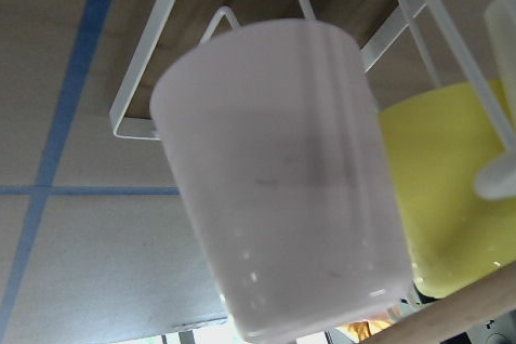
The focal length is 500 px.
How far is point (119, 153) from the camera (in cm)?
31.6
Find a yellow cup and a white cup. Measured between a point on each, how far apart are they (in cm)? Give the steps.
Yellow cup: at (439, 137), depth ~ 20.2 cm
White cup: at (264, 114), depth ~ 13.6 cm
Gap across the image ~ 6.5 cm
Depth gap = 20.2 - 13.6 = 6.6 cm
Straight-line distance = sqrt(gap across the image**2 + depth gap**2) = sqrt(6.5**2 + 6.6**2) = 9.3 cm
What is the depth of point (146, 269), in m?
0.496
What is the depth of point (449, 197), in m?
0.201
